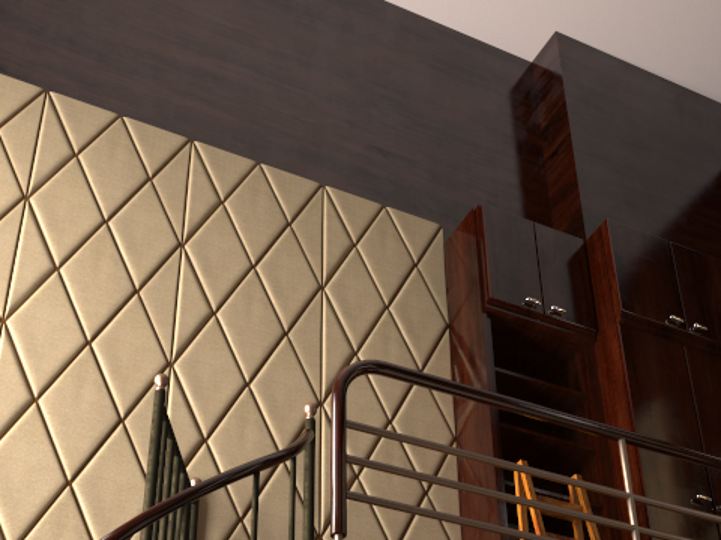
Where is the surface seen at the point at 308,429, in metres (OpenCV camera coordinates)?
(-0.16, 0.51, 4.25)

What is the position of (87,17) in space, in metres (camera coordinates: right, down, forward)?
(-1.16, -1.08, 5.96)

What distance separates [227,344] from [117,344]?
435 mm

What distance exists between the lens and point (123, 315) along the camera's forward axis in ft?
16.5

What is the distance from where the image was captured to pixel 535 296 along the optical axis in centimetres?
567

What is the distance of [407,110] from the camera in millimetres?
6610

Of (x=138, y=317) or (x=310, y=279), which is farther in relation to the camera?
(x=310, y=279)

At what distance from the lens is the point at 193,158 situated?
18.7 ft

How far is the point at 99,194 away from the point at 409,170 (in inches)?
63.0

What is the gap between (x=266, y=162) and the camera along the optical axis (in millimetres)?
5921

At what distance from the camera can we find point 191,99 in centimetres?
595

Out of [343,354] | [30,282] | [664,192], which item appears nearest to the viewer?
[30,282]

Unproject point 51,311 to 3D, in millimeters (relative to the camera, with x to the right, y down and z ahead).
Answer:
(-1095, 152, 4900)

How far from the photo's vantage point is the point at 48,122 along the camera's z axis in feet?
17.9

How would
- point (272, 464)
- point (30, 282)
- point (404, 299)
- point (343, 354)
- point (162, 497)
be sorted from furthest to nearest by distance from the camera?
point (404, 299) → point (343, 354) → point (30, 282) → point (162, 497) → point (272, 464)

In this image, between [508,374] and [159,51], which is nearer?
[508,374]

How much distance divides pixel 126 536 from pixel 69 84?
2745 millimetres

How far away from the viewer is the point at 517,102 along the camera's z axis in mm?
7087

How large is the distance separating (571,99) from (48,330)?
10.5ft

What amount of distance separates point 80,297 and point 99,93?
110 centimetres

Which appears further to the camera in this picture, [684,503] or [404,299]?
[404,299]

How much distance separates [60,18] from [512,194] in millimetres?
2239

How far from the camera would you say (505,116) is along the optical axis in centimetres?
696
